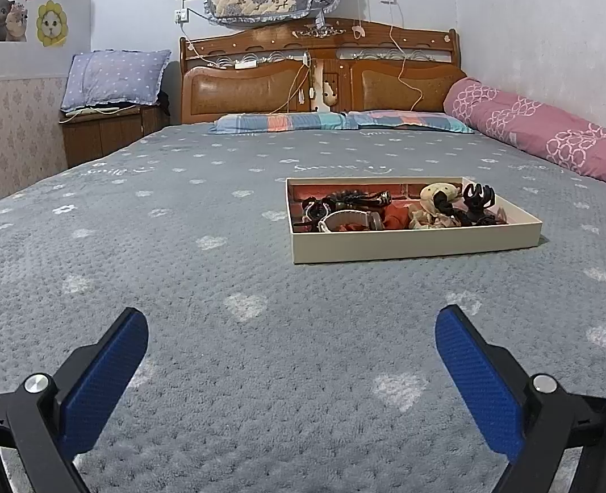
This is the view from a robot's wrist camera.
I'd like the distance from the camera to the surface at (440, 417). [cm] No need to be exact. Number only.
18

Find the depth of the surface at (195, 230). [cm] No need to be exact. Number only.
47

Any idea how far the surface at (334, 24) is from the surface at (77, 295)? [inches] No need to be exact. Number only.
83

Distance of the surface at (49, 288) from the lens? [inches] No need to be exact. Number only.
12

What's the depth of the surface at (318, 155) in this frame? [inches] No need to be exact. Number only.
39

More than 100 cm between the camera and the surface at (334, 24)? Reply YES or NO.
YES

